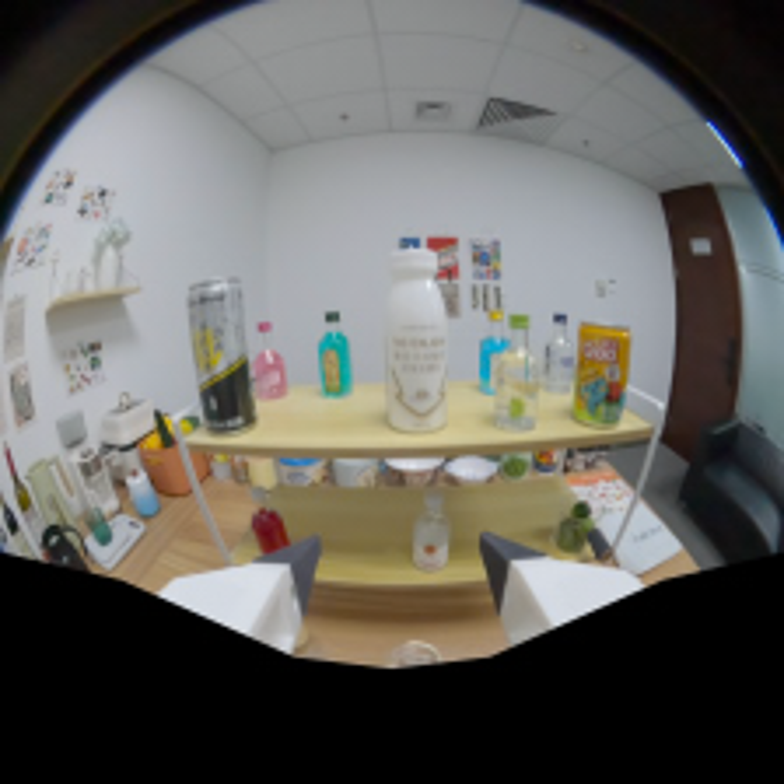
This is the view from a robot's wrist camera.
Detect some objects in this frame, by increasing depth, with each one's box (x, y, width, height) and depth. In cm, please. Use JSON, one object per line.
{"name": "yellow beverage can", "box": [574, 322, 56, 105], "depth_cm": 21.3}
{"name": "black beverage can", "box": [189, 276, 67, 158], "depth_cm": 22.5}
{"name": "white bottle", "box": [385, 248, 63, 186], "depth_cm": 22.7}
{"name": "clear glass bottle", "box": [494, 315, 45, 115], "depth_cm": 23.5}
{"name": "white bottle", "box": [413, 490, 39, 80], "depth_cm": 28.3}
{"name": "green bottle", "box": [556, 500, 39, 53], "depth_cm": 28.5}
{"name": "red bottle", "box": [252, 490, 38, 63], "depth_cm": 29.4}
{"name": "clear glass bottle", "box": [542, 315, 32, 81], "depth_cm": 33.2}
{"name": "blue bottle", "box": [480, 312, 31, 84], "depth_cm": 33.6}
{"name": "teal bottle", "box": [318, 312, 36, 87], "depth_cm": 34.7}
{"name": "pink bottle", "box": [256, 322, 31, 77], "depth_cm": 35.8}
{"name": "orange basket", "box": [140, 448, 70, 49], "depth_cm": 62.1}
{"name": "white bowl", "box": [385, 458, 59, 28], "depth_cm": 66.5}
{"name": "white bowl", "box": [444, 455, 53, 28], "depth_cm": 73.7}

